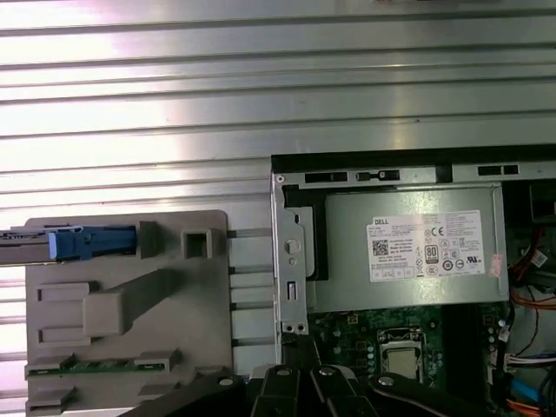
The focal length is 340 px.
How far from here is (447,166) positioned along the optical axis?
0.22m

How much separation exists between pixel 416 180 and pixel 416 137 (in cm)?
19.7

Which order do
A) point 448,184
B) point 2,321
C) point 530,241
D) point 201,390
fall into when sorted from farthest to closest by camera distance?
point 2,321 > point 530,241 > point 448,184 > point 201,390

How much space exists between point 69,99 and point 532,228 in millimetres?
517

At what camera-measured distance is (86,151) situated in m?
0.38

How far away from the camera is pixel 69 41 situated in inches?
15.08

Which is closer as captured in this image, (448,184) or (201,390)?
(201,390)

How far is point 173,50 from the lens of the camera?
38.5 cm

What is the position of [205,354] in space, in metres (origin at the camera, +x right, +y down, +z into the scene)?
(-0.079, 0.153, 0.369)

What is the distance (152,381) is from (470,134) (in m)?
0.45

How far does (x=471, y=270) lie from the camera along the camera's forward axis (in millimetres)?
227

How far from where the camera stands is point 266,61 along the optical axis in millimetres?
388

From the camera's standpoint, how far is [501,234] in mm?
228

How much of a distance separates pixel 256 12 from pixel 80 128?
0.780ft

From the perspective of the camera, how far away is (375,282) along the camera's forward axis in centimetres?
22.5

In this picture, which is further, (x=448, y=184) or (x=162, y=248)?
(x=162, y=248)

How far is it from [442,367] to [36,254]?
0.39 meters

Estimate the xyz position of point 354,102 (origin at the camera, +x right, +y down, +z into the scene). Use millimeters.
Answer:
(86, -125, 389)

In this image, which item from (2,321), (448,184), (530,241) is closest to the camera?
(448,184)

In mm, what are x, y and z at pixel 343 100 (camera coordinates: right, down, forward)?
(74, -128, 389)

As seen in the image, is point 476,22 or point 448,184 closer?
point 448,184

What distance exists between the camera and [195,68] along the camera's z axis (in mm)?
385

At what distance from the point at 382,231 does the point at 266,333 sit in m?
0.21
